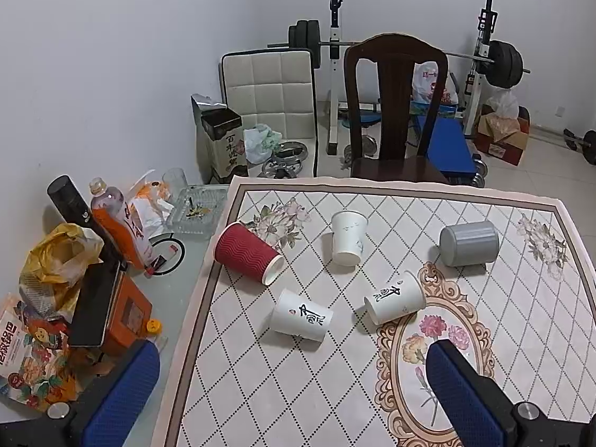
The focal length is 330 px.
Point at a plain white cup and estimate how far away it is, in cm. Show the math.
Position in the image: (348, 225)
Edge pixels: (342, 264), (351, 210)
Size in pixels = sqrt((351 - 342)**2 + (264 - 210)**2) = 55 px
Physical size ~ 10.3 cm
Distance = focal length * physical size / size in pixels = 330 * 10.3 / 55 = 61.8 cm
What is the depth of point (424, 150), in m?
1.303
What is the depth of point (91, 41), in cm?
51.5
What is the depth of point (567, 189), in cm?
170.0
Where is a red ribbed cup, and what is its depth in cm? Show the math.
Position in the image: (239, 248)
Edge pixels: (236, 271), (260, 240)
Size in pixels = sqrt((260 - 236)**2 + (271 - 240)**2) = 39 px
Physical size ~ 7.1 cm
Distance = focal length * physical size / size in pixels = 330 * 7.1 / 39 = 60.1 cm
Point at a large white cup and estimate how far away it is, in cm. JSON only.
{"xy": [404, 297], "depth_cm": 49.3}
